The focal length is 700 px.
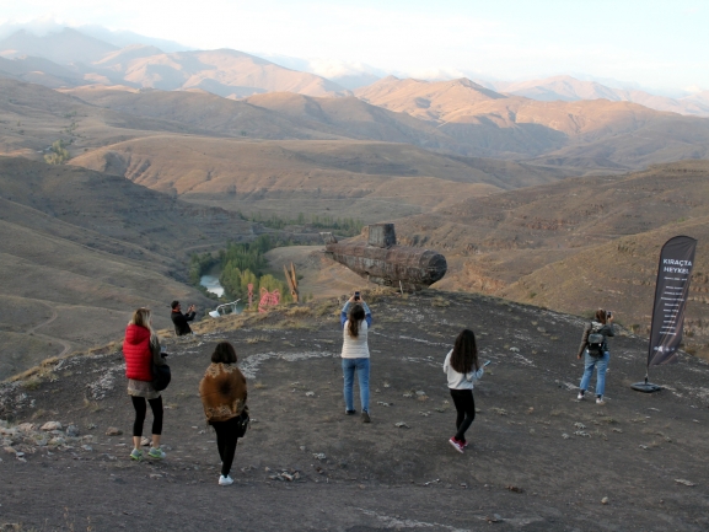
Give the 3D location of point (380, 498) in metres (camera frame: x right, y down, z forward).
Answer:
(0.35, 3.12, 9.32)

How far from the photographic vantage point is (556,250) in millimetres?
66963

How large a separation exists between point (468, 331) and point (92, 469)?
5.75 metres

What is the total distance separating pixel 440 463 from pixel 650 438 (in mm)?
5460

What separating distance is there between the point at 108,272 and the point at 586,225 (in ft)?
170

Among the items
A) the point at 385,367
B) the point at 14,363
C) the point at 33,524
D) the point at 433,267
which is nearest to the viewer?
the point at 33,524

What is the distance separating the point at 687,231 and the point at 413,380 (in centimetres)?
4239

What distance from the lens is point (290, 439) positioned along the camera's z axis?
11314mm

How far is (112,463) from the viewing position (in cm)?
962

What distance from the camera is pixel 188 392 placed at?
1379cm

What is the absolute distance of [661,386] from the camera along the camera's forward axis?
758 inches

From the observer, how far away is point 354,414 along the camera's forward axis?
12.6m

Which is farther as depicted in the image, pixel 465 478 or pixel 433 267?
pixel 433 267

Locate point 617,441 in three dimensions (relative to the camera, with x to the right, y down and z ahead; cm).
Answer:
(501, 335, 1318)

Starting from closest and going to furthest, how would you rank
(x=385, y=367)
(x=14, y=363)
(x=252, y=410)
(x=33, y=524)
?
(x=33, y=524) < (x=252, y=410) < (x=385, y=367) < (x=14, y=363)

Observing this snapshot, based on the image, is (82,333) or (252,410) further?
(82,333)

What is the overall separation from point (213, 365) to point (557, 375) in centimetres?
1216

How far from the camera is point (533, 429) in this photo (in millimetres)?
13277

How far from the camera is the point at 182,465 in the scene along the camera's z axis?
9921 millimetres

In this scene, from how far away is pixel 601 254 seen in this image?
169 ft

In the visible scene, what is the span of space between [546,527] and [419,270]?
14.7 metres

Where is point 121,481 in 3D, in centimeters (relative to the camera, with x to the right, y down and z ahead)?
(-298, 274, 891)

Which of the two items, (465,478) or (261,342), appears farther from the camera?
(261,342)
